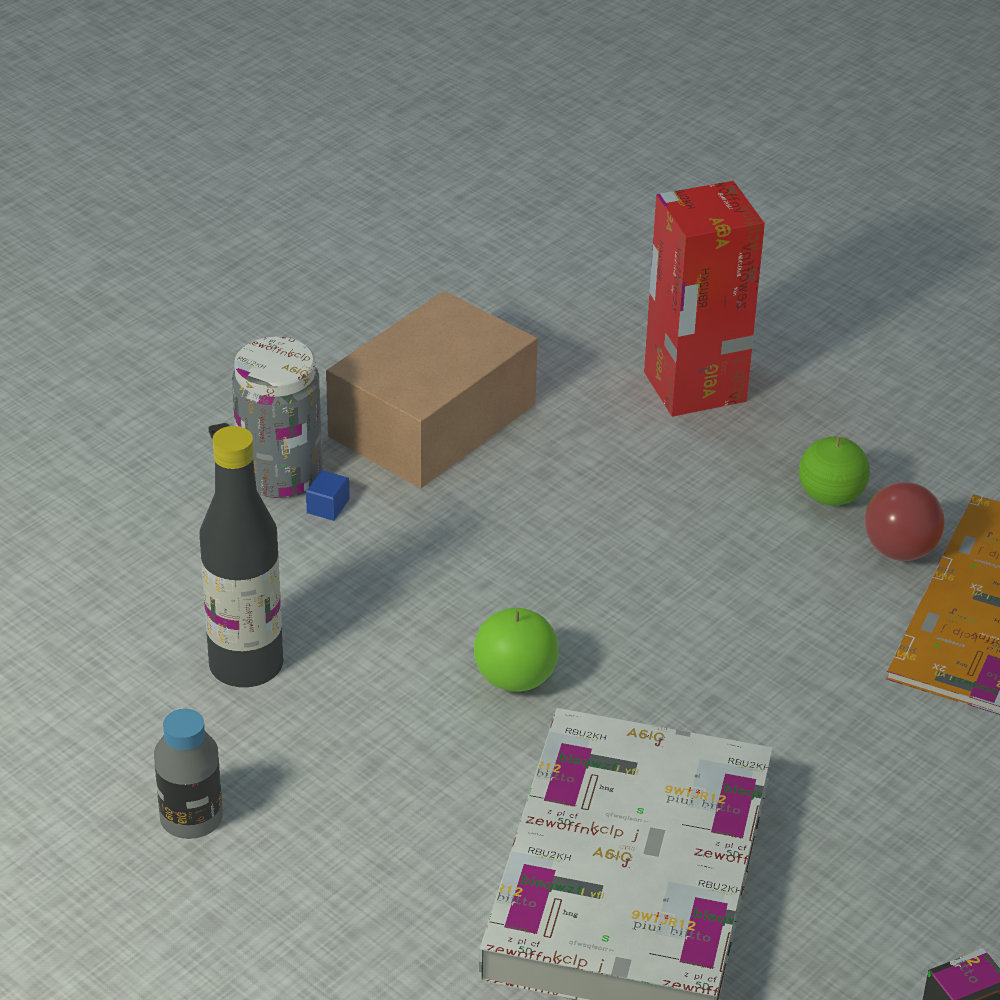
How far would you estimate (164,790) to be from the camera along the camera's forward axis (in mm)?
1944

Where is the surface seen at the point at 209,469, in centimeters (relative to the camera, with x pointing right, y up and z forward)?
(-25.4, 2.7, 230.0)

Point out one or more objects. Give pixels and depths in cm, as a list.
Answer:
- bottle (188, 776): 192.6 cm
- box (431, 388): 227.0 cm

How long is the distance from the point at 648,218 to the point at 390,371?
1.433ft

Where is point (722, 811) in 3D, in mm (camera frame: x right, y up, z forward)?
(165, -232, 1954)

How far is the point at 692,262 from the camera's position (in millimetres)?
2261

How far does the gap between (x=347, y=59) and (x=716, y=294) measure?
707mm

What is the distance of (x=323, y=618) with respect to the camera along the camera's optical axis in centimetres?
215.7

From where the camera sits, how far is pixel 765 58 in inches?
112.12

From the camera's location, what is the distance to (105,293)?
2496 mm

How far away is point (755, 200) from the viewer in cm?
263.7

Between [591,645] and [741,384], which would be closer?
[591,645]

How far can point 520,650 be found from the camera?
6.741ft

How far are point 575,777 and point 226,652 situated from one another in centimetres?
30.2

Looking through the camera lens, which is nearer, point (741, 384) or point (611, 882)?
point (611, 882)

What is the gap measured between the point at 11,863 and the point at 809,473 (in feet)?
2.480

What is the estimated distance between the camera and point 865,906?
1.932 meters

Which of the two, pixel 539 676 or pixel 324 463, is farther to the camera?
pixel 324 463
